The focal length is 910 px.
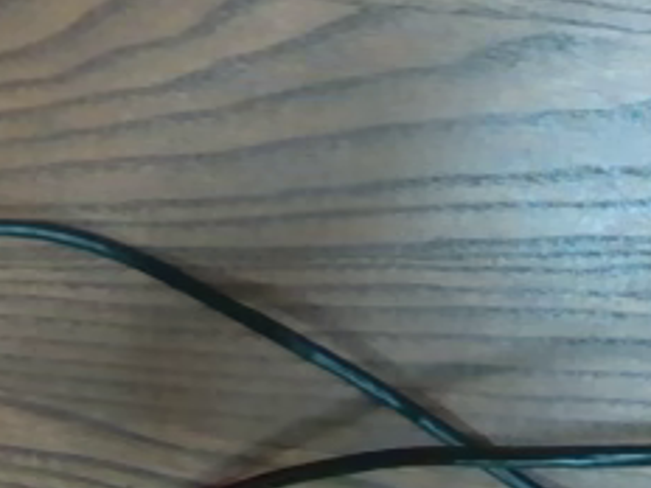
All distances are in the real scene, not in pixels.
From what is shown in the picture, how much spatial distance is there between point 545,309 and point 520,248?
1.7 centimetres

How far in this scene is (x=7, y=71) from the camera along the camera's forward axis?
25.2cm

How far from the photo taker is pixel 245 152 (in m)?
0.245

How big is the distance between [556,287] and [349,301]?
0.054 metres

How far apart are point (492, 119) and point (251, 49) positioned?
6.7 centimetres

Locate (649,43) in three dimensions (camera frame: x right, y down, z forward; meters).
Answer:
(0.083, -0.051, 0.233)

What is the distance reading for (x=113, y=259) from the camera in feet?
0.819

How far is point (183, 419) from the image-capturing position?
0.248m

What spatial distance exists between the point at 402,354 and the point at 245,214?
0.056 meters

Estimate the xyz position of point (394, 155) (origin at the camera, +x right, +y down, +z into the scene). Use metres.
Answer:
(0.018, -0.023, 0.241)

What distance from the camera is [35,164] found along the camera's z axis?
252 millimetres

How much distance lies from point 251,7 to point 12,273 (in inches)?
3.89

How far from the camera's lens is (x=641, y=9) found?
234mm

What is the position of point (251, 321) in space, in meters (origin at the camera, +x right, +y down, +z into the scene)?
(-0.020, 0.020, 0.242)

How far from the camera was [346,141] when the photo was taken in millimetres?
242

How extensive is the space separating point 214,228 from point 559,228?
0.298ft

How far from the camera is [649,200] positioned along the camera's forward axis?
23.4cm

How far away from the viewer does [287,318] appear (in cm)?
24.5
